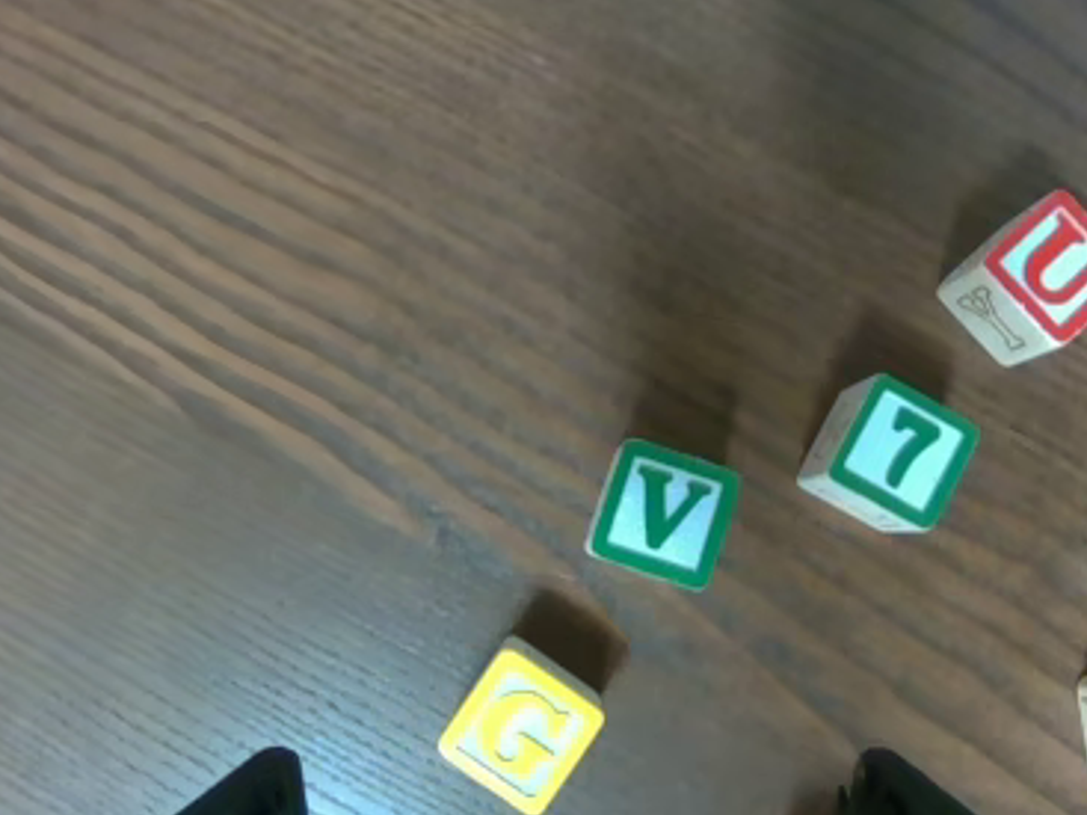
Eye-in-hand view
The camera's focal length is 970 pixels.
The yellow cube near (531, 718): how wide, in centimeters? Approximately 3.0 cm.
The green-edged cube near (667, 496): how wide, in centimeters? Approximately 3.1 cm.
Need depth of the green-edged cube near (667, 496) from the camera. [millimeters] That's 233 mm.
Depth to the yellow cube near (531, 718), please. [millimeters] About 229 mm.
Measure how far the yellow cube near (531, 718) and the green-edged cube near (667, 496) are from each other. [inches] About 2.4 in, straight-line.
